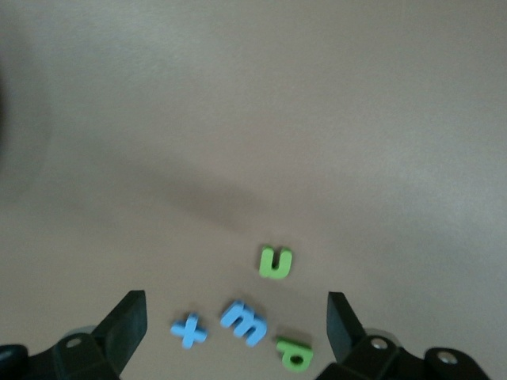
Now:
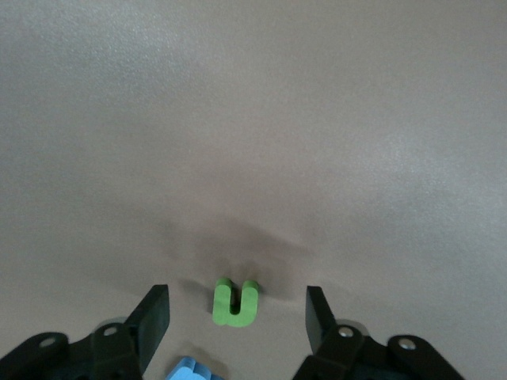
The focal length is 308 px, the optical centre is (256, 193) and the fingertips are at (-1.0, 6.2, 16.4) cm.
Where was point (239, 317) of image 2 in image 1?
[277, 272]
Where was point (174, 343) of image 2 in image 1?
[229, 289]
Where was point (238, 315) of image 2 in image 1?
[277, 271]
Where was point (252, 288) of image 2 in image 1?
[288, 252]
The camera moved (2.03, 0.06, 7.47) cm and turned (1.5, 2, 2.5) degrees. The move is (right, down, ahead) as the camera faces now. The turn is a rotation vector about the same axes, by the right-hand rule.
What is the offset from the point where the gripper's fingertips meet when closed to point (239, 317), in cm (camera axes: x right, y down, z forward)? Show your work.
Match in image 1: (277, 272)
Lens distortion: small
With the camera's turn undone = (277, 272) rotated by (-1.5, -2, -2.5) degrees = (270, 280)
Disparity in y = 280 - 317 = -37 px
Pixels from centre = 280 - 193 = 87 px
Depth = (focal length × move down - pixels from centre × move ahead) / disparity = (308 × 0.06 - 87 × 7.47) / (-37) = (18.48 - 649.89) / (-37) = -631.41 / (-37) = 17.1 cm
Right of the camera = (x - centre x) × depth / focal length = (239 - 256) × 17.1 / 308 = -0.9 cm
Down from the camera = (y - centre y) × depth / focal length = (317 - 193) × 17.1 / 308 = 6.9 cm
From the fingertips = (right, down, depth) - fingertips = (-0.9, 6.9, 17.1) - (-1.0, 6.2, 16.4) = (0.1, 0.7, 0.7) cm
Is that point where the fingertips would close? maybe
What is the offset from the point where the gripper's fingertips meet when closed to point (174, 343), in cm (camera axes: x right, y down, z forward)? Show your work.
Match in image 1: (229, 289)
Lens distortion: small
With the camera's turn undone = (229, 289) rotated by (-1.5, -2, -2.5) degrees = (222, 300)
Disparity in x = 222 - 174 = 48 px
Pixels from centre = 222 - 256 = -34 px
Depth = (focal length × move right - pixels from centre × move ahead) / disparity = (308 × 2.03 - (-34) × 7.47) / 48 = (625.24 - (-253.98)) / 48 = 879.22 / 48 = 18.3 cm
Right of the camera = (x - centre x) × depth / focal length = (174 - 256) × 18.3 / 308 = -4.9 cm
Down from the camera = (y - centre y) × depth / focal length = (343 - 193) × 18.3 / 308 = 8.9 cm
From the fingertips = (right, down, depth) - fingertips = (-4.9, 8.9, 18.3) - (-1.0, 6.2, 16.4) = (-3.9, 2.7, 1.9) cm
Is that point where the fingertips would close? no
